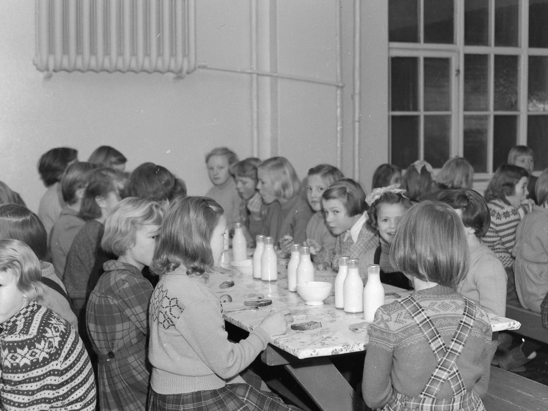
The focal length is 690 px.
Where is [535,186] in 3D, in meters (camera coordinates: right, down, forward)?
(1.62, -0.12, 4.24)

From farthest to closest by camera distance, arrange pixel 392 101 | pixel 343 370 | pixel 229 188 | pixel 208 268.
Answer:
pixel 392 101, pixel 229 188, pixel 343 370, pixel 208 268

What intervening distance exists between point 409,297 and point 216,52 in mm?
4836

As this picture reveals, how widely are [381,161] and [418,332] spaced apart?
16.4 ft

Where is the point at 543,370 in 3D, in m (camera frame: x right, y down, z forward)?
(1.67, 1.03, 4.25)

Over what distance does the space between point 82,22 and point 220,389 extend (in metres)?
4.39

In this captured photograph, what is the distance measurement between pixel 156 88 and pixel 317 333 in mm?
4298

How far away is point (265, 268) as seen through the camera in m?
3.52

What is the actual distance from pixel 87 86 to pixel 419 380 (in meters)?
4.91

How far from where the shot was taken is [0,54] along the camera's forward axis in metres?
5.97

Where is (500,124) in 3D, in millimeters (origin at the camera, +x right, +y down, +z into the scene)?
(2417, -863, 7338)

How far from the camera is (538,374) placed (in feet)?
13.8

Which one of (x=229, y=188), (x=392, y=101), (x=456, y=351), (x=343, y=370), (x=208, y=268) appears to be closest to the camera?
(x=456, y=351)

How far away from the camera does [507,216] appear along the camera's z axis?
457 cm

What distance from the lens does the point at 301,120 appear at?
6.49 meters

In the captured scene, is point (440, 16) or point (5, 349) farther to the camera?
point (440, 16)

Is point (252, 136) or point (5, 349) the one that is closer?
point (5, 349)

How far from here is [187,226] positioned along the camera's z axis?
7.75 feet

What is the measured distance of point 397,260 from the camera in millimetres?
2070

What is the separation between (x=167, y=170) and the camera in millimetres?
4169

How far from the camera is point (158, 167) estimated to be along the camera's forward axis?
4.19m

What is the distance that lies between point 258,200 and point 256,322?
2780 millimetres

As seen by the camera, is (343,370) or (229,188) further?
(229,188)
